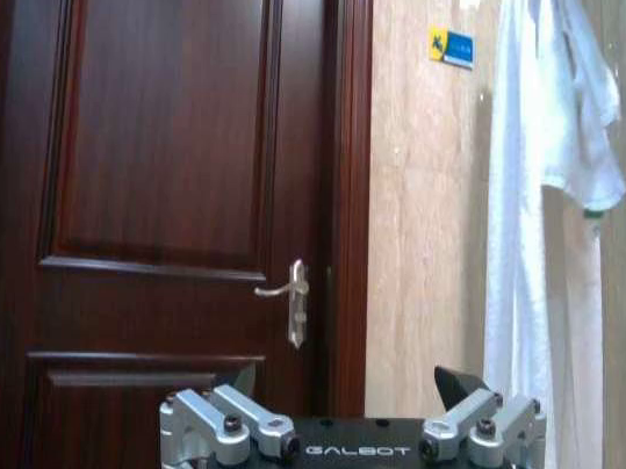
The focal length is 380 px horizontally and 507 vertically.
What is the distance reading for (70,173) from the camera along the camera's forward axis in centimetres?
74.0

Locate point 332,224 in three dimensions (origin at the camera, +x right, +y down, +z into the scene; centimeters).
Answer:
(4.5, -1.4, 78.6)

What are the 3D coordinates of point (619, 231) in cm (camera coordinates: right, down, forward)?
(80.0, -0.6, 95.6)

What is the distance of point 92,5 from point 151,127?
0.691 ft

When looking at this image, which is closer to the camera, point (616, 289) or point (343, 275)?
point (343, 275)

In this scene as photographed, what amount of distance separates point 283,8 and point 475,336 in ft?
2.31

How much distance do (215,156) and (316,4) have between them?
14.45 inches

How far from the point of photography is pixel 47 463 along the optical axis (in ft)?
2.23

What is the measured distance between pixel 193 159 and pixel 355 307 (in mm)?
403

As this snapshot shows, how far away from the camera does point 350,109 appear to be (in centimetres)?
80.3

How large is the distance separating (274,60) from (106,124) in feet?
1.18

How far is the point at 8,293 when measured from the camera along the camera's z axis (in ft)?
2.27

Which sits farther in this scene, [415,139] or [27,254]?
[415,139]

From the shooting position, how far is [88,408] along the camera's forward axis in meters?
0.71

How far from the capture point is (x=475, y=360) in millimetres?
820

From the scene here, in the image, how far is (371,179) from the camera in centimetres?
81.0

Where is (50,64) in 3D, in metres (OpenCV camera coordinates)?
(-0.494, -0.241, 0.753)

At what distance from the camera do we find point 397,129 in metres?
0.84

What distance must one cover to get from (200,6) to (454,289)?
28.30 inches

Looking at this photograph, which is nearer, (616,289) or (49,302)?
(49,302)

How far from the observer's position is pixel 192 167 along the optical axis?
2.628ft
